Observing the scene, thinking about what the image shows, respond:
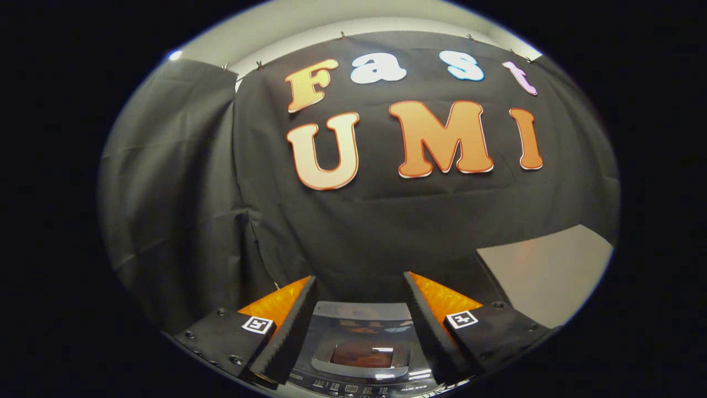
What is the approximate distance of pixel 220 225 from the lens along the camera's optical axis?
23.16 inches

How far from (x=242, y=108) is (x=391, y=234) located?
1035 mm

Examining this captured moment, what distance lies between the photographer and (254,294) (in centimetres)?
64.0

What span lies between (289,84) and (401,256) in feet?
3.388

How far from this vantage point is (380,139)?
59.5 centimetres

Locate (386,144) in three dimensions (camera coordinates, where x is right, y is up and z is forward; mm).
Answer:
(98, 230, 595)

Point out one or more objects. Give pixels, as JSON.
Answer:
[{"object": "booth wall", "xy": [181, 210]}, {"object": "washing machine", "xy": [358, 354]}, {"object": "room wall", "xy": [310, 27]}]

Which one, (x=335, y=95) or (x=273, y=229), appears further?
(x=273, y=229)

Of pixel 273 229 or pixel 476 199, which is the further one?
pixel 273 229

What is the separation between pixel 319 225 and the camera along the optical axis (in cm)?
71.0

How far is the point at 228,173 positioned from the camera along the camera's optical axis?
2.149 feet

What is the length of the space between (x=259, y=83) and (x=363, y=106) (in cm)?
67.4

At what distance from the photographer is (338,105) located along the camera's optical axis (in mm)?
607

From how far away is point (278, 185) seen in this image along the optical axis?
728 mm

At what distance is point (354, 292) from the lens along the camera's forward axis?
2.386ft

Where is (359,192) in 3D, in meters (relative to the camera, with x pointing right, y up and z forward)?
(0.004, 0.036, 0.647)

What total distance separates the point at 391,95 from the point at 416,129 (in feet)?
0.623
